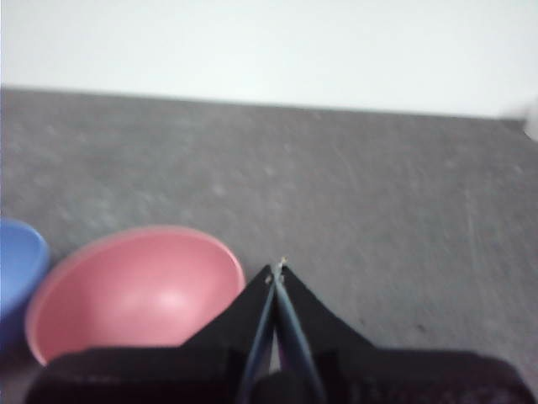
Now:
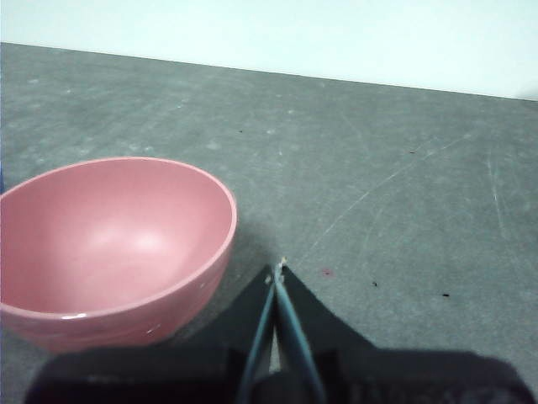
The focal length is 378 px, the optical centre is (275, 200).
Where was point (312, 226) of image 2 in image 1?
[308, 268]
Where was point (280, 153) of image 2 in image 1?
[279, 194]
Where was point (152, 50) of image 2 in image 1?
[156, 89]
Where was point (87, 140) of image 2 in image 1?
[107, 192]
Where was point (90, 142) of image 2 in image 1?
[109, 193]
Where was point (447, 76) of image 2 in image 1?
[432, 100]
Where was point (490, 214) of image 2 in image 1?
[465, 246]
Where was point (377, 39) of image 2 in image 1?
[365, 71]
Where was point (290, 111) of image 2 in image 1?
[287, 147]
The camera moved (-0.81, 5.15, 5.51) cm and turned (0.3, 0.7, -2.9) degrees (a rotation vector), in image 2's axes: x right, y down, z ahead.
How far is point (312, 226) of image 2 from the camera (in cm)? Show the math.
Match in image 1: (308, 268)
Lens distortion: small
Without the rotation = (308, 268) rotated by (-0.3, -0.7, 2.9) degrees = (300, 271)
Parallax in y = 271 − 226 = 45 px
Pixels from centre = 271 − 200 = 71 px
Depth = (focal length × move down − pixels from centre × move ahead) ÷ parallax = (378 × 5.15 − 71 × 5.51) ÷ 45 = (1946.7 − 391.21) ÷ 45 = 1555.49 ÷ 45 = 34.6 cm
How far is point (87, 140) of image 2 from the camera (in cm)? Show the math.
Match in image 1: (107, 192)
Lens distortion: small
Without the rotation = (107, 192) rotated by (-0.3, -0.7, 2.9) degrees = (102, 185)
Parallax in y = 185 − 140 = 45 px
Pixels from centre = 185 − 200 = -15 px
Depth = (focal length × move down − pixels from centre × move ahead) ÷ parallax = (378 × 5.15 − (-15) × 5.51) ÷ 45 = (1946.7 − (-82.65)) ÷ 45 = 2029.35 ÷ 45 = 45.1 cm
